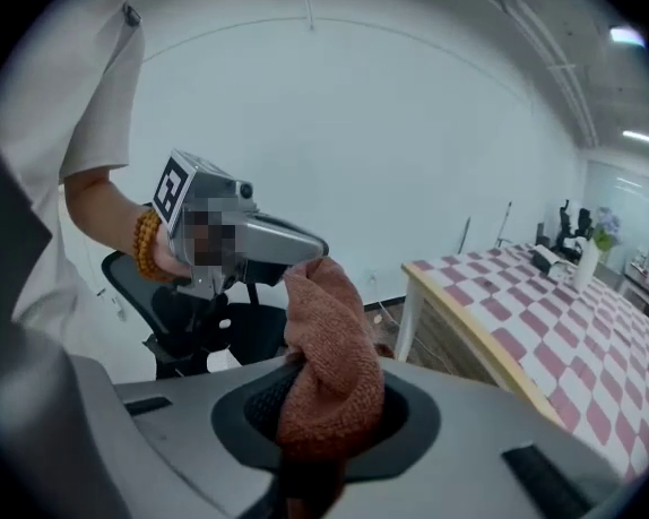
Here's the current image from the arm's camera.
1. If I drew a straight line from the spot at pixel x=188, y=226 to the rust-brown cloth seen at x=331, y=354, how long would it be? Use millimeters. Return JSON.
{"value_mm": 160}
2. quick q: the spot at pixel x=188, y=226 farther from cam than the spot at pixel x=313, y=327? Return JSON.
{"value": true}
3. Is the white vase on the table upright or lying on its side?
The vase is standing upright.
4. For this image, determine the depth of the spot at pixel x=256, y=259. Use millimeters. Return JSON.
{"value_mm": 156}
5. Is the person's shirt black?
No, it's white.
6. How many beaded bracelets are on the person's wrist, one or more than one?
More than one
